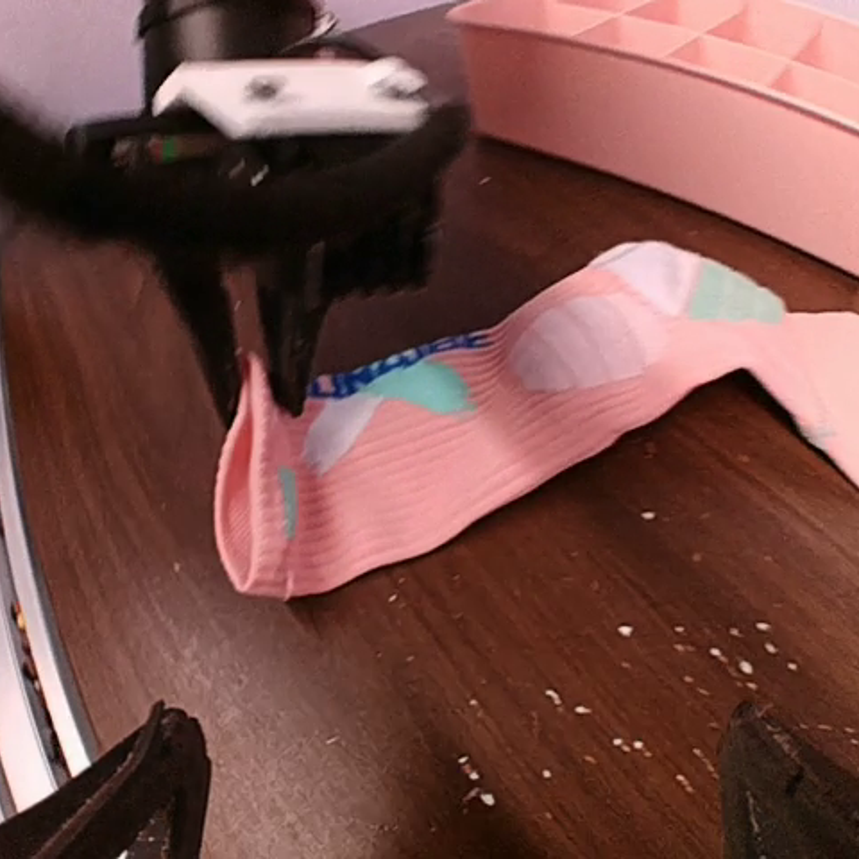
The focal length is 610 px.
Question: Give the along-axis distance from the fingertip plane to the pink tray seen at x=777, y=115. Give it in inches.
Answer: 7.7 inches

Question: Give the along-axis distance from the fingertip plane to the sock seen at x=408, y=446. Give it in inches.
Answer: 5.1 inches

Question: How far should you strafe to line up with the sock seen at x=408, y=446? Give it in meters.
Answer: Left 0.017 meters

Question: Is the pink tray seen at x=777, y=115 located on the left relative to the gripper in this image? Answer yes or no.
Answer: No

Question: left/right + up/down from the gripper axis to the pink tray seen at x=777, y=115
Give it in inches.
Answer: Right 5.7 inches; up 5.0 inches

